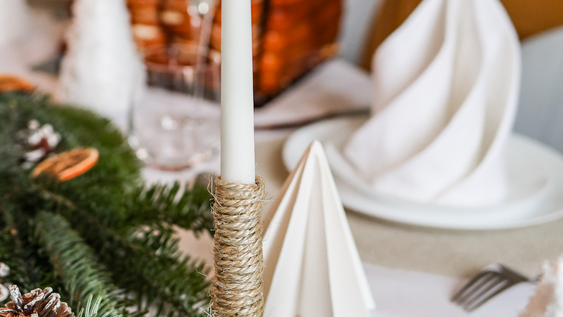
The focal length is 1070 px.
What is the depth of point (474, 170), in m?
0.722
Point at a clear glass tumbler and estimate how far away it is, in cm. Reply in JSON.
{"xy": [177, 116], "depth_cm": 84.5}
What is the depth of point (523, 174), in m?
0.772
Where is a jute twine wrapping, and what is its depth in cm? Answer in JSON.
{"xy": [236, 264], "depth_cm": 47.6}
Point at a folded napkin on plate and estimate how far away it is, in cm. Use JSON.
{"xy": [442, 98], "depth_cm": 73.8}
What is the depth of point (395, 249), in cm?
69.8
